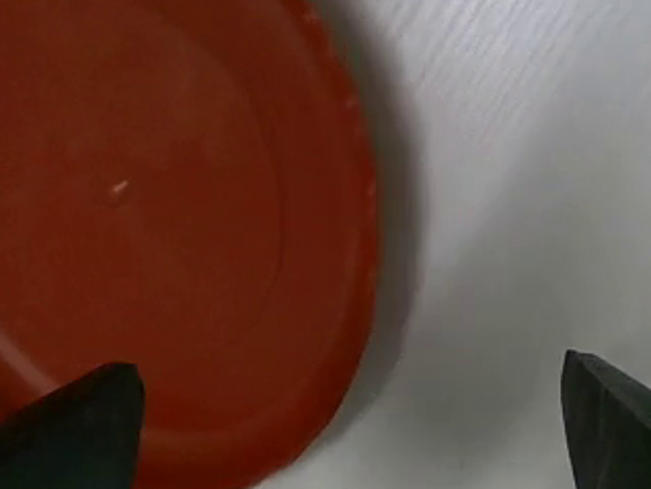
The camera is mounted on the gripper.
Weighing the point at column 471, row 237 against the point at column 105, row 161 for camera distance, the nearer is the point at column 471, row 237.
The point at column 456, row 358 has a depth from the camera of twenty centimetres.
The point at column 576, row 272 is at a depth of nineteen centimetres.
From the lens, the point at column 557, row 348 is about nineteen centimetres away.
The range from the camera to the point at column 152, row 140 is twenty-three centimetres.
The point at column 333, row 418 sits twenty-three centimetres from the camera.
